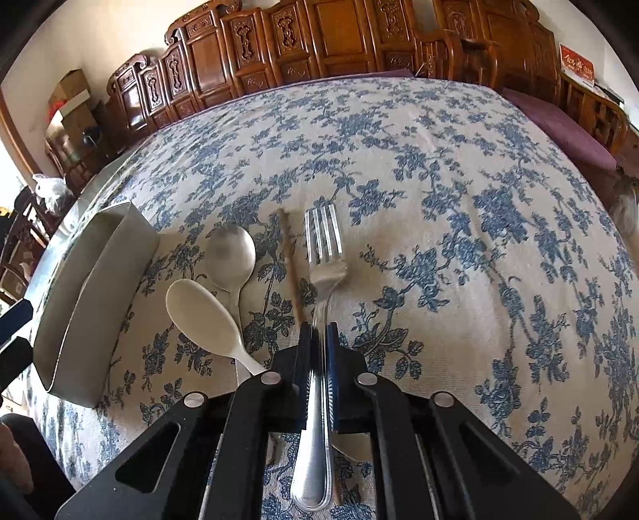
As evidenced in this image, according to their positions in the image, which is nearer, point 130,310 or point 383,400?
point 383,400

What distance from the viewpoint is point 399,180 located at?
0.198 meters

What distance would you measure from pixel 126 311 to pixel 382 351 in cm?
22.2

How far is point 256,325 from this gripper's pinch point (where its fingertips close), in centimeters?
4.4

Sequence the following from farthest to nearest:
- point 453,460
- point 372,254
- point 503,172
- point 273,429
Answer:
point 503,172 > point 372,254 > point 273,429 > point 453,460

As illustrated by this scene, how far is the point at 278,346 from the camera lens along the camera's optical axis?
138mm

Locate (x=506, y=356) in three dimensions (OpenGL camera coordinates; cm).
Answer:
(10.7, -4.9, -10.3)

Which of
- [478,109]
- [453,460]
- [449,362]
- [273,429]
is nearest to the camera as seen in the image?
[453,460]

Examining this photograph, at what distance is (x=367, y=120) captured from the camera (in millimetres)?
278

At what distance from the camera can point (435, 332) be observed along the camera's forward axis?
123 millimetres

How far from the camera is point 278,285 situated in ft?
0.529

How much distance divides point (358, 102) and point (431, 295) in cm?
34.3

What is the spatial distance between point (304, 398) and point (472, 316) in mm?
108

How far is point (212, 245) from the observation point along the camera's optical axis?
0.177 m

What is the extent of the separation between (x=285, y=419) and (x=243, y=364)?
3.09 inches

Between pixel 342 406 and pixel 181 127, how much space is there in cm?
72.0

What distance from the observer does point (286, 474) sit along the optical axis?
9.5 cm

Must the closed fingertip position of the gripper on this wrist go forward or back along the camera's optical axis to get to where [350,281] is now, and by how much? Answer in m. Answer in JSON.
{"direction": "forward", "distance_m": 0.023}

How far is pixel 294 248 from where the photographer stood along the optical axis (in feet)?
0.580

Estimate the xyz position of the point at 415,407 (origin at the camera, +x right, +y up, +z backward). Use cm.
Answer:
(3.2, -4.6, -6.8)

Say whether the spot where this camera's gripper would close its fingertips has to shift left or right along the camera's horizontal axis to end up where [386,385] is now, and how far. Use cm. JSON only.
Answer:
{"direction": "right", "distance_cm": 2.2}

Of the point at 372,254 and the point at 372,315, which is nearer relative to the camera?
the point at 372,315

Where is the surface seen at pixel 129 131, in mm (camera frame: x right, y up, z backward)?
(-1378, 1015, -1185)

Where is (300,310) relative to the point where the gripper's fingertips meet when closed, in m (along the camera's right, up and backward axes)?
(-0.012, 0.012, -0.020)

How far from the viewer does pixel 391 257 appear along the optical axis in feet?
0.512

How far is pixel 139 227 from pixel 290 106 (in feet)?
1.097
